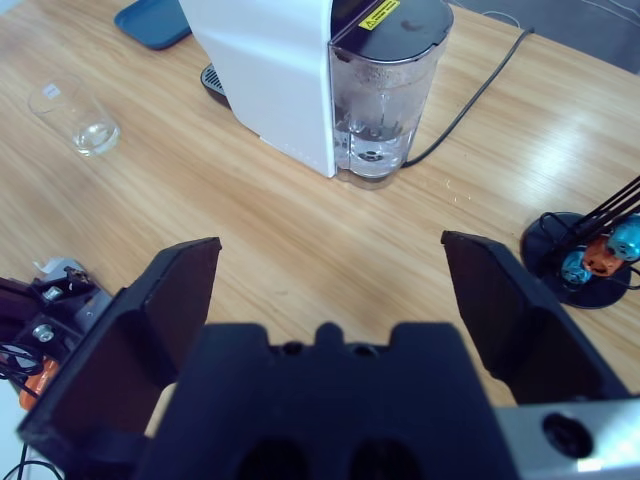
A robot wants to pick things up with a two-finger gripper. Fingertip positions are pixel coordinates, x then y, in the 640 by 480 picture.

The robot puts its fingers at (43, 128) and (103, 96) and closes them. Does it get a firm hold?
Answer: Yes

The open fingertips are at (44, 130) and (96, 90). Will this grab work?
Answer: Yes

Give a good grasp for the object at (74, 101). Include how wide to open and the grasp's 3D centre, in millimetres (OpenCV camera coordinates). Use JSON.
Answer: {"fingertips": [[43, 130], [99, 91]], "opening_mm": 90, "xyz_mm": [-350, -196, 396]}

